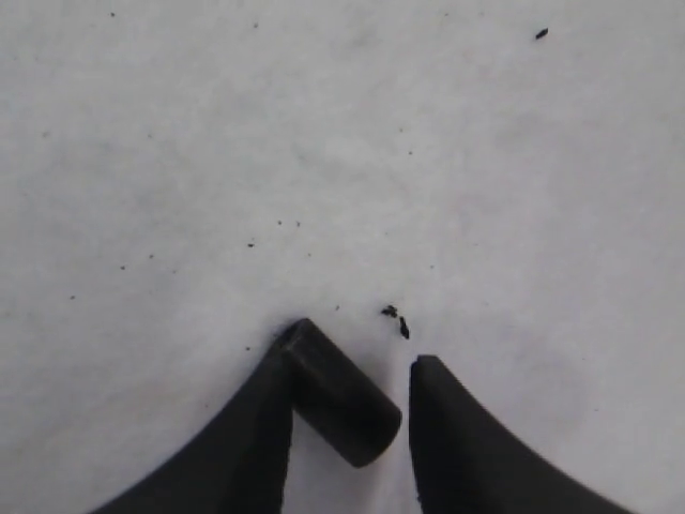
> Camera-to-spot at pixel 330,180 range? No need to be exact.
0.13 m or so.
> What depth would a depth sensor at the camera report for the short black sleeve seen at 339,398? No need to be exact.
It's about 0.12 m away.
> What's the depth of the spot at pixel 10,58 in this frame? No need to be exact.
The camera is 0.11 m from the spot at pixel 10,58.
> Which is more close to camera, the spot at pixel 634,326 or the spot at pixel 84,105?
Pretty sure it's the spot at pixel 84,105.
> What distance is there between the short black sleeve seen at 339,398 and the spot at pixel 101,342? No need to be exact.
They're about 0.06 m apart.
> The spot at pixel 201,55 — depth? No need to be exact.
Roughly 0.12 m from the viewpoint.
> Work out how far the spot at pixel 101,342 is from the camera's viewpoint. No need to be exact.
About 0.13 m.
